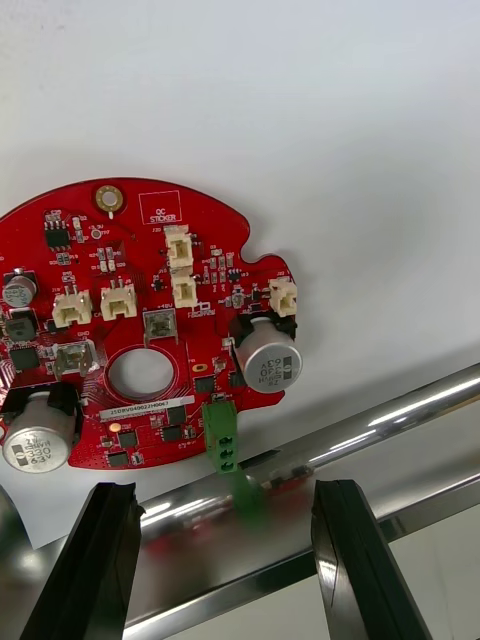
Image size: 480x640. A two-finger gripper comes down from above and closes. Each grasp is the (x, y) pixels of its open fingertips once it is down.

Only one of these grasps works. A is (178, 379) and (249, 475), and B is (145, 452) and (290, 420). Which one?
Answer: B

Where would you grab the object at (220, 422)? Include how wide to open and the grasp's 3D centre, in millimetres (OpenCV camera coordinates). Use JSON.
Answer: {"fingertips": [[167, 434], [265, 423]], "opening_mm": 31, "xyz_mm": [-4, 37, 123]}

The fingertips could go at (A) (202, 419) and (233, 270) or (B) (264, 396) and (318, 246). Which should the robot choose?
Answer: B

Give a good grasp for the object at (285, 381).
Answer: [[162, 336], [354, 329]]

